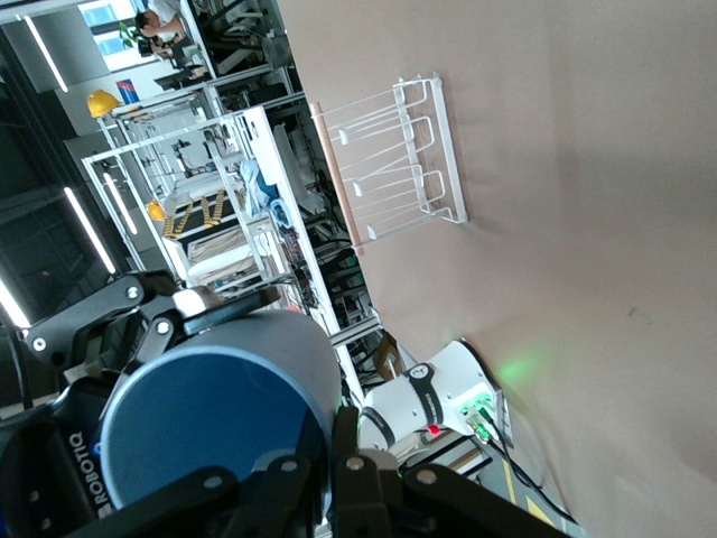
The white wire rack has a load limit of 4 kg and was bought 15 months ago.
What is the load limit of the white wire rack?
The white wire rack has a load limit of 4 kg.

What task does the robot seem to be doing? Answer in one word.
Holding

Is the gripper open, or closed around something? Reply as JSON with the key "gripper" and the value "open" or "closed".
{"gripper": "closed"}

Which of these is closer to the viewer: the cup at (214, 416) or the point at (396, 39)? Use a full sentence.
Checking the cup at (214, 416) against the point at (396, 39), the one with less depth is the cup at (214, 416).

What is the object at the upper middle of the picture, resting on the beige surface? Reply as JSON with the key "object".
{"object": "white wire rack"}

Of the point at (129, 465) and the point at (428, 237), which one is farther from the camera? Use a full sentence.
Between the point at (129, 465) and the point at (428, 237), the one that lies farther from the camera is the point at (428, 237).

